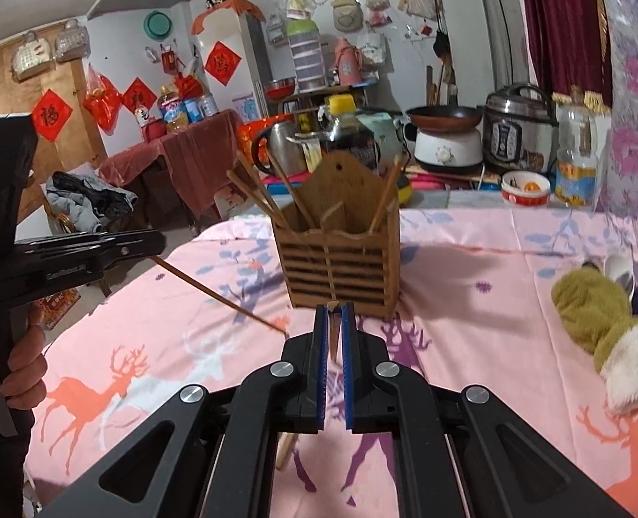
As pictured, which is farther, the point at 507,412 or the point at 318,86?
the point at 318,86

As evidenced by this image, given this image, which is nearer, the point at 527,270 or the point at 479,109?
the point at 527,270

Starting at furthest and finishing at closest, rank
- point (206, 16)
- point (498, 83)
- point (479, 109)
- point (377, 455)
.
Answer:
point (206, 16) → point (498, 83) → point (479, 109) → point (377, 455)

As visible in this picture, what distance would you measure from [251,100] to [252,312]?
2312mm

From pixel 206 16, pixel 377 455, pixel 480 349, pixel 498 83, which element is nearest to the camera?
pixel 377 455

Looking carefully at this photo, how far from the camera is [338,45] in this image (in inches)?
65.07

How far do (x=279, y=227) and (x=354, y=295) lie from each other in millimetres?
123

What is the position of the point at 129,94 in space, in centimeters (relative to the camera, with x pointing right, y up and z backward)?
(-178.3, 145.9, -190.0)

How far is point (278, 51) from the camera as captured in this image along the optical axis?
2.078m

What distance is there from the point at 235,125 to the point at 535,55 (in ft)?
6.701

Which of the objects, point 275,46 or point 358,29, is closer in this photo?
point 358,29

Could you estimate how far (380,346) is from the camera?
9.3 cm

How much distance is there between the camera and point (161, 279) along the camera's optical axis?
1.764ft

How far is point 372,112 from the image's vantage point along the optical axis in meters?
0.856

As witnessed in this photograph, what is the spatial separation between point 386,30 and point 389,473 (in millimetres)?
2522

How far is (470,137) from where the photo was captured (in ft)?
2.332

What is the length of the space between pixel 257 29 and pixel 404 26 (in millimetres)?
1285

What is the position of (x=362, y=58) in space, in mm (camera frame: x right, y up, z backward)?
(310, 1507, -1774)

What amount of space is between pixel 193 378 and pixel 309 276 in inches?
7.75

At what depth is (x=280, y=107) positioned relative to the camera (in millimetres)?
2018

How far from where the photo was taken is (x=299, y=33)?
1.633 m

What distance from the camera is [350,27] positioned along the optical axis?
1.748m

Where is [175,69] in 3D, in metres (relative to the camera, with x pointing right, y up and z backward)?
(-1.540, 1.922, -2.244)
